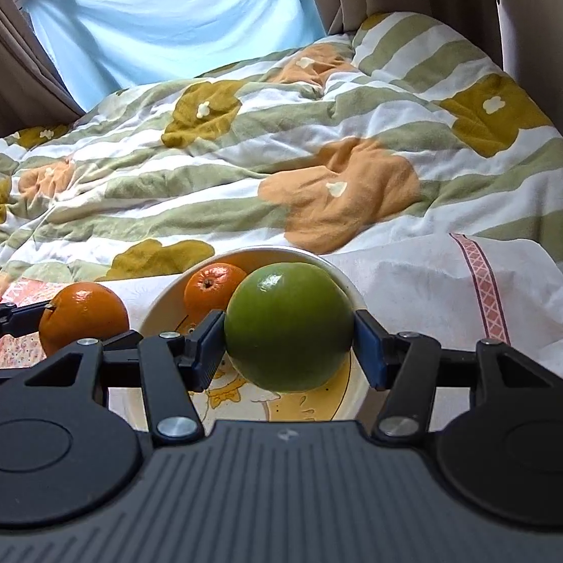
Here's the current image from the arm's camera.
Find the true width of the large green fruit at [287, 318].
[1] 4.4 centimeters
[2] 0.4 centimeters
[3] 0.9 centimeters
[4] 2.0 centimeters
[1]
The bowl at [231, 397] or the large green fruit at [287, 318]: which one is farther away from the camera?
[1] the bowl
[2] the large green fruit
[1]
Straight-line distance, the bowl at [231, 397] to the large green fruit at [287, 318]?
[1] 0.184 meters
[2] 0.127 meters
[1]
